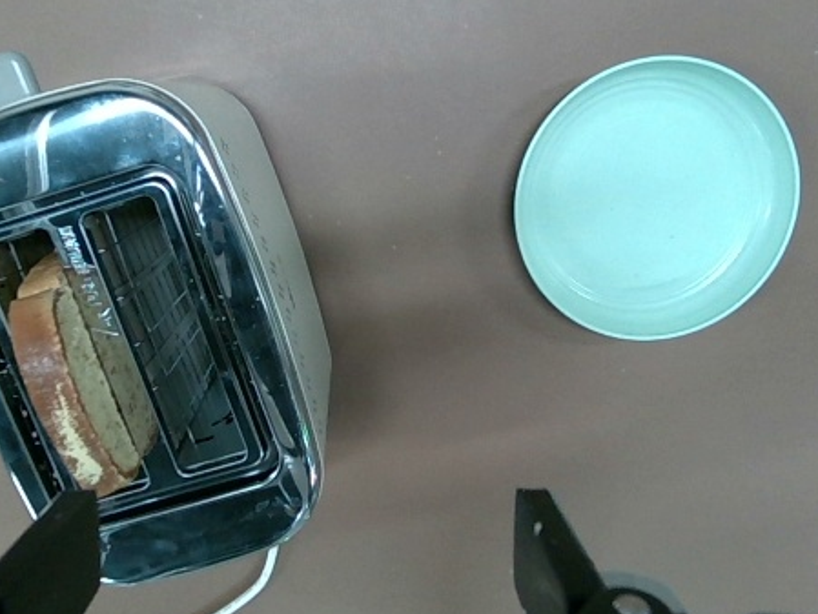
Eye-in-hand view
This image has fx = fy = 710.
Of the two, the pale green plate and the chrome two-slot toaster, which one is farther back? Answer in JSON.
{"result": "pale green plate"}
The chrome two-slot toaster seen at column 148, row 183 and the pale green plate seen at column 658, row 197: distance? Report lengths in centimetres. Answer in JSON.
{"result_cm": 36.4}
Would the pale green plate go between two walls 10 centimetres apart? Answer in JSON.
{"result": false}
